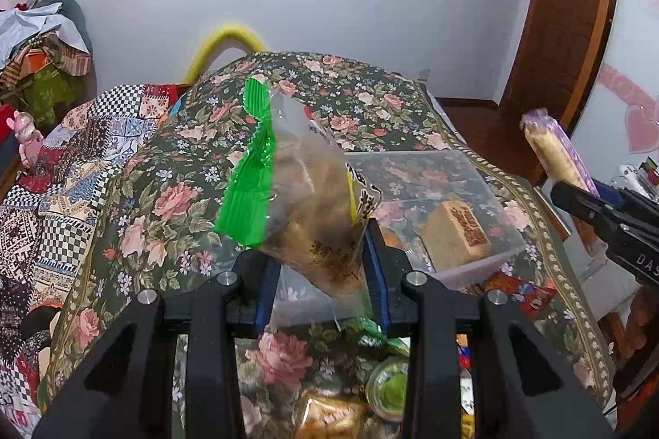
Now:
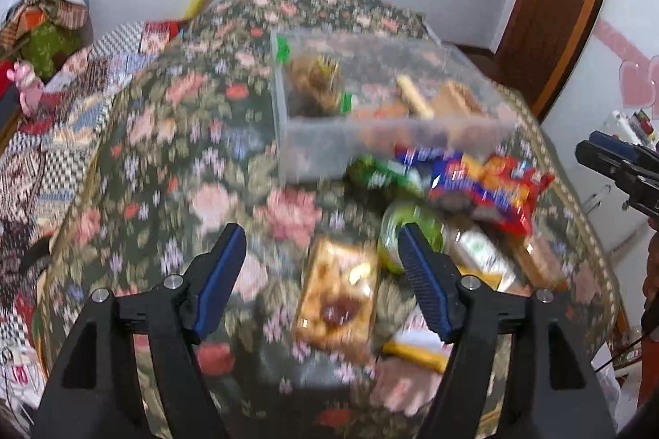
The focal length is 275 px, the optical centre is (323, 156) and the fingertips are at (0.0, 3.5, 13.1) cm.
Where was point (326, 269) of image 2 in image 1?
[313, 421]
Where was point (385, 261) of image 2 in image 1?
[371, 408]
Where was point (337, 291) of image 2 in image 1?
out of view
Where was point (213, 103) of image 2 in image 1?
[202, 228]
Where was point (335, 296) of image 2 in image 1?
out of view
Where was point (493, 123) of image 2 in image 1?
[495, 260]
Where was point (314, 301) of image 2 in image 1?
out of view
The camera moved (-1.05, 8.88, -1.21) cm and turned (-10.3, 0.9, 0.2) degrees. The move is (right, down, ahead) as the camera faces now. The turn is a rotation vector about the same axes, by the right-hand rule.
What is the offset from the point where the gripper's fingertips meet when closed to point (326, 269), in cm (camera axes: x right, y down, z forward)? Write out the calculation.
Same point in image 1: (313, 421)
Lens distortion: too large to triangulate
Depth by eye: about 16.7 cm
Right of the camera: about 0.1 cm
Down from the camera: about 7.3 cm
Offset = (right, down, depth) - fingertips = (0.1, 7.3, 16.7) - (0.0, 3.5, 13.1) = (0.1, 3.8, 3.6) cm
Between the fingers? no
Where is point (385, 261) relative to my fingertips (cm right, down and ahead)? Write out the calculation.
Same point in image 1: (371, 408)
Lens distortion: too large to triangulate
Depth by eye: about 18.6 cm
Right of the camera: about 4.5 cm
Down from the camera: about 7.6 cm
Offset = (right, down, depth) - fingertips = (4.5, 7.6, 18.6) - (0.0, 3.5, 13.1) = (4.5, 4.1, 5.5) cm
Between the fingers? no
